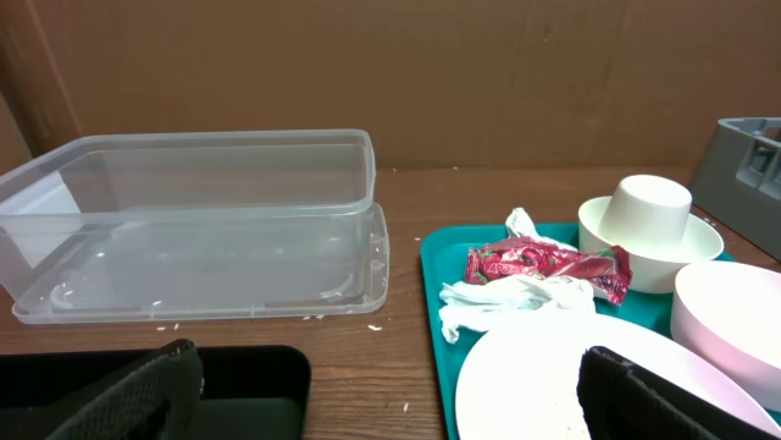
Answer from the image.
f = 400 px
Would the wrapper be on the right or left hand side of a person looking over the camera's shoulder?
right

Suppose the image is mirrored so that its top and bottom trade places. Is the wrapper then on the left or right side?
right

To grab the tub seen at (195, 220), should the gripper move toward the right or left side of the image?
left

